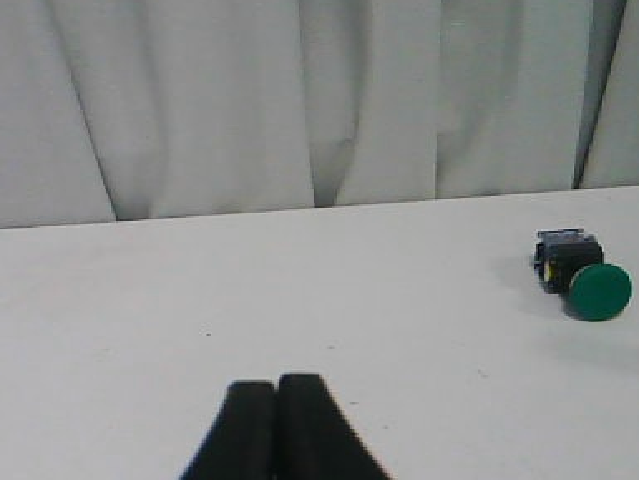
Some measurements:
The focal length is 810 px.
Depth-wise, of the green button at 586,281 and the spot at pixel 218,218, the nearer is the green button at 586,281.
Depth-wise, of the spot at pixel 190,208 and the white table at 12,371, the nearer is the white table at 12,371.
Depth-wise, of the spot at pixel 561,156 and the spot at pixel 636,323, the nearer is the spot at pixel 636,323.
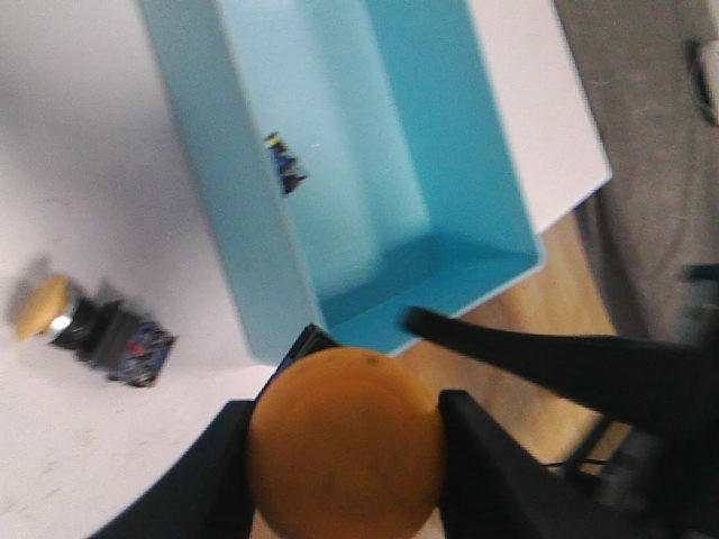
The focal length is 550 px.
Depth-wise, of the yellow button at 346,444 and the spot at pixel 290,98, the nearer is the yellow button at 346,444.
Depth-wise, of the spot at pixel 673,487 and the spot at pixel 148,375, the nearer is the spot at pixel 673,487.
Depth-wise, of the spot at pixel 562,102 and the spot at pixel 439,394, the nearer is the spot at pixel 439,394.
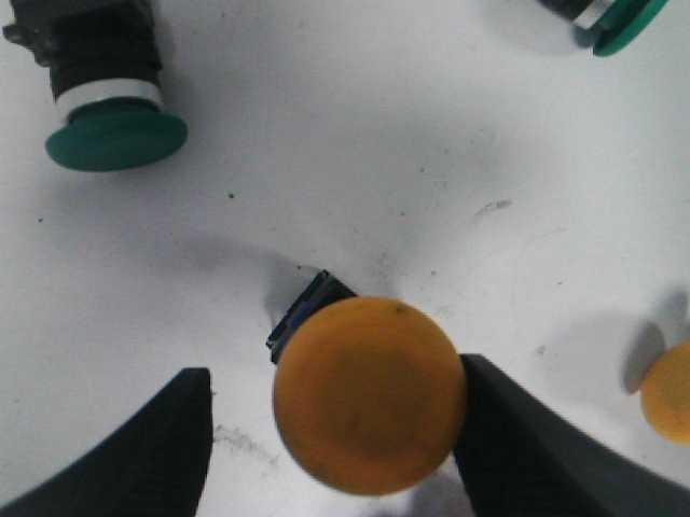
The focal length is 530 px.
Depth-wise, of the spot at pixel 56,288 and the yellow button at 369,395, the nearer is the yellow button at 369,395.
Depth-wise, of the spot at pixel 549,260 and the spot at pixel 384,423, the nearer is the spot at pixel 384,423.
